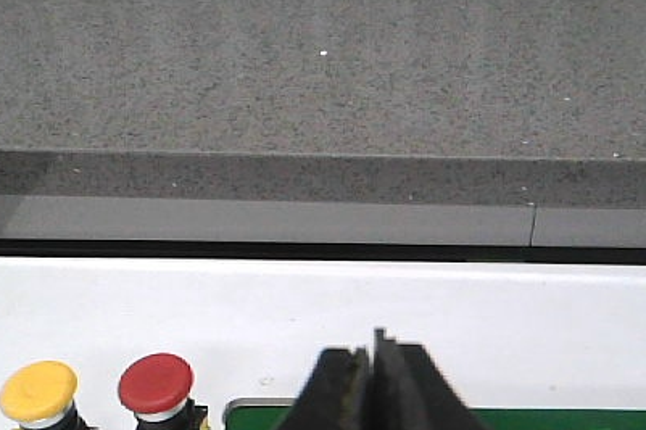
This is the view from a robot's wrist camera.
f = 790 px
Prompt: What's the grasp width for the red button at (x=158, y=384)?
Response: Roughly 3.7 centimetres.

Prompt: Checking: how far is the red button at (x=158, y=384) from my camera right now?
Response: Roughly 41.6 centimetres.

